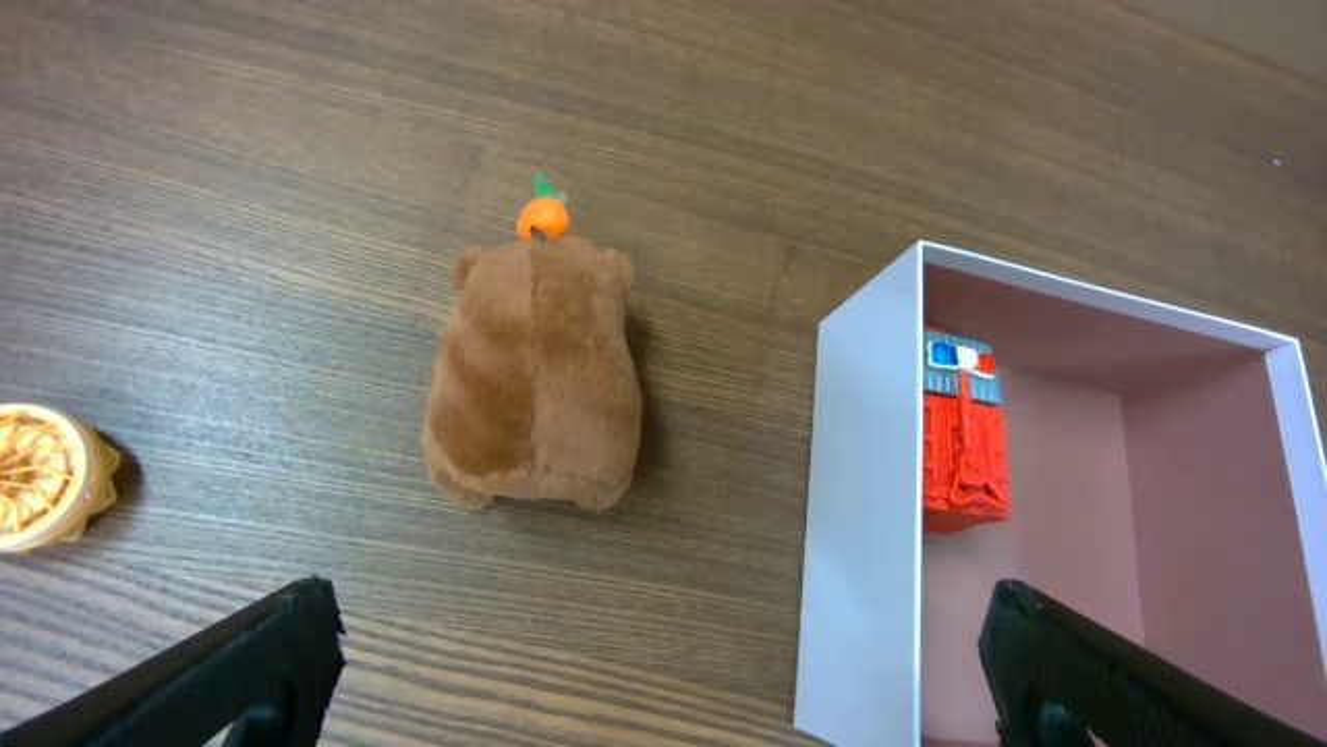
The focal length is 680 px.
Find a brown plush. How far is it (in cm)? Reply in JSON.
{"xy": [531, 422], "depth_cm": 22.0}
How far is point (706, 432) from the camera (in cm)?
31.8
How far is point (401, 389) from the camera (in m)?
0.292
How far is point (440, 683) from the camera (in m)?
0.262
